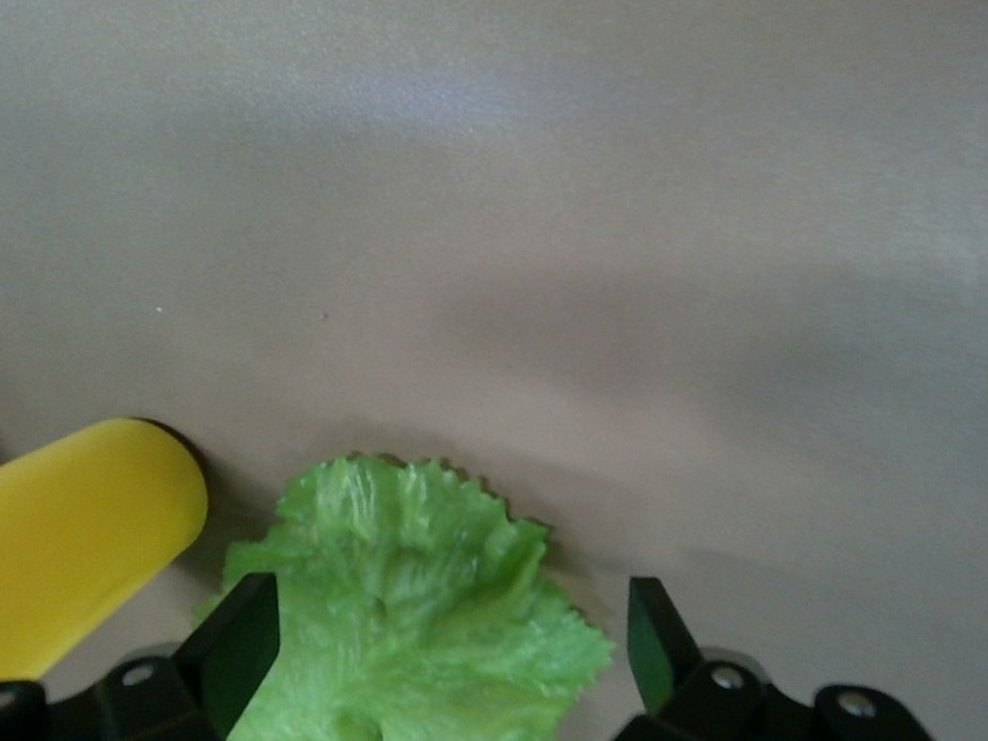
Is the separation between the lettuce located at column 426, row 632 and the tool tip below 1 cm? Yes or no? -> No
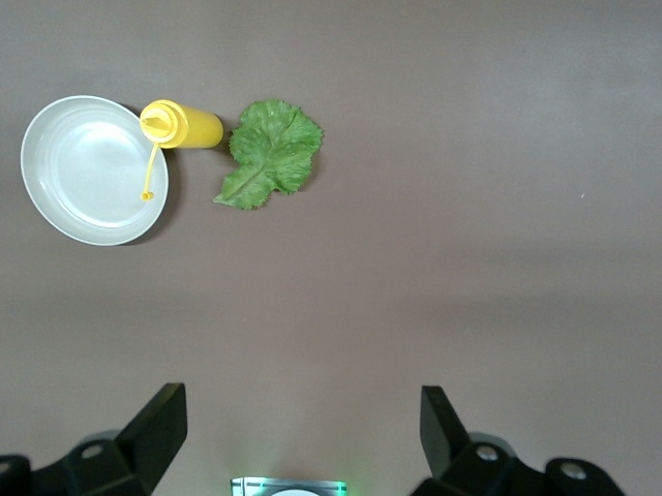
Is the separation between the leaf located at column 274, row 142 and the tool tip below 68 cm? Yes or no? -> Yes
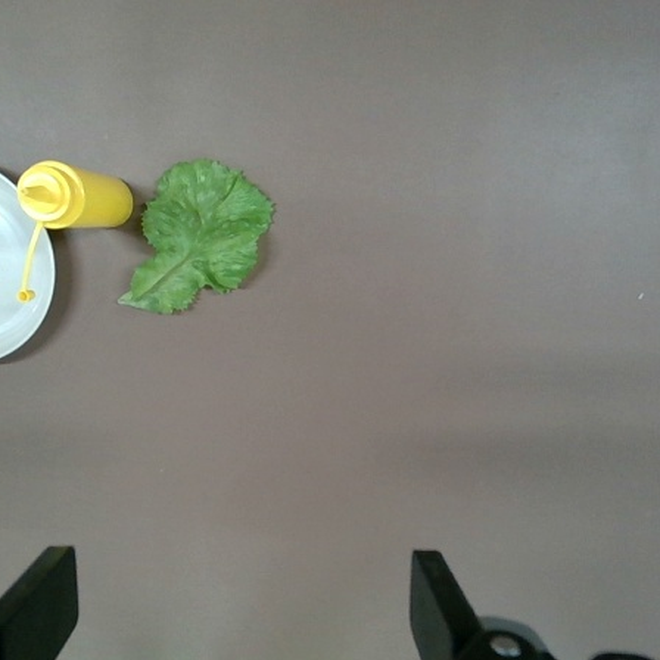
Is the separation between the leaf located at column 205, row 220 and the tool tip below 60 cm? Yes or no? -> Yes
